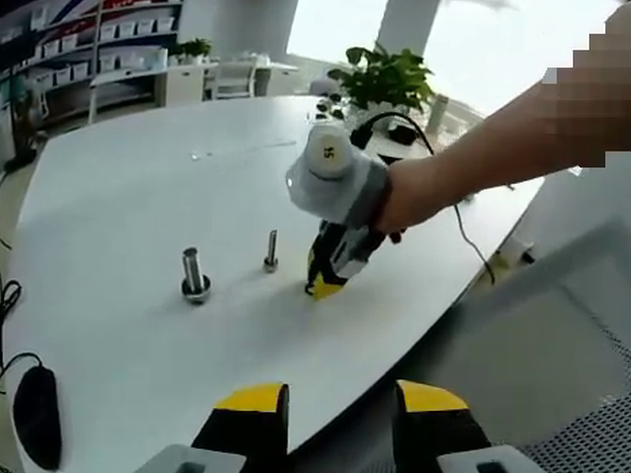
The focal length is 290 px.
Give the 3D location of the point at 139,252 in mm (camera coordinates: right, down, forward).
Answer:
(-255, 18, 356)

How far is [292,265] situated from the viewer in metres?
0.39

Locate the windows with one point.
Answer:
[483, 31]

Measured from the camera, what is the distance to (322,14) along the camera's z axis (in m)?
3.18

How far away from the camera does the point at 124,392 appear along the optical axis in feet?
0.67

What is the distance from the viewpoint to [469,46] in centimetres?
202.9

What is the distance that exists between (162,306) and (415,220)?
0.971ft

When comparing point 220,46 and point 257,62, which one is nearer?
point 257,62

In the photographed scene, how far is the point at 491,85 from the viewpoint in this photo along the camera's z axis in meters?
2.04

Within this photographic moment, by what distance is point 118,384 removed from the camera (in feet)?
0.68

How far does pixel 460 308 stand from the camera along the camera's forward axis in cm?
36.5

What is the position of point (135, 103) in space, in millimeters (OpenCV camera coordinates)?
(-2990, -2235, 3643)

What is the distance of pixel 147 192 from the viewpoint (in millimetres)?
475

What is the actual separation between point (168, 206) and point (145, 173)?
162mm

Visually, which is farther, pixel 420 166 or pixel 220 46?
pixel 220 46

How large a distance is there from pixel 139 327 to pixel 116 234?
0.19 m

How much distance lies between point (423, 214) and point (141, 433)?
0.34m
